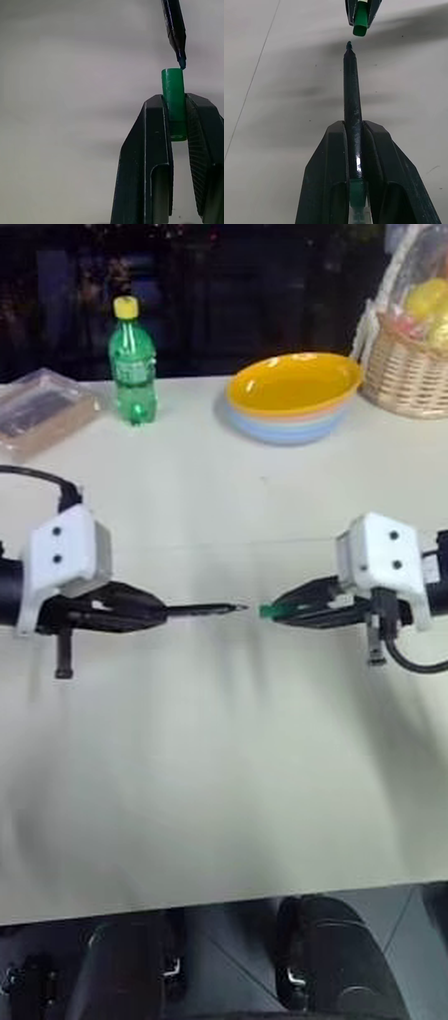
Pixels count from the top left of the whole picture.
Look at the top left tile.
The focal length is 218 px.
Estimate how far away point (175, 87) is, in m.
0.097
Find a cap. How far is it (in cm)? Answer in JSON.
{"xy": [173, 92], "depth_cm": 9.6}
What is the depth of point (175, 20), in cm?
13.4
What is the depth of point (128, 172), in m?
0.061
